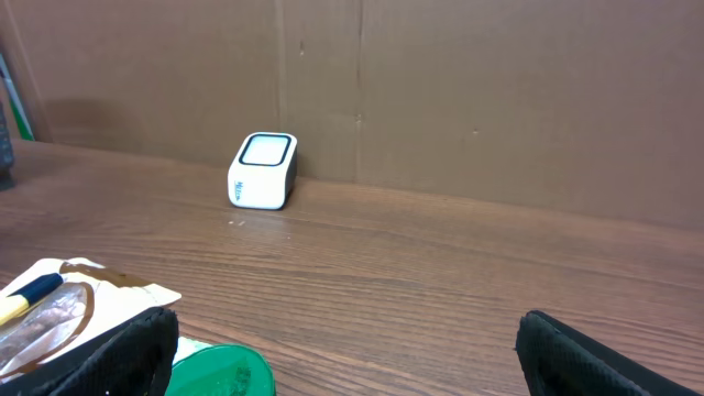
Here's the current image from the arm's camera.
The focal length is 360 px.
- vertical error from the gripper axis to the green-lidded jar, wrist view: Down by 10.0 cm
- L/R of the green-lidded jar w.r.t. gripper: Left
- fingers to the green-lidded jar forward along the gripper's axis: 6.8 cm
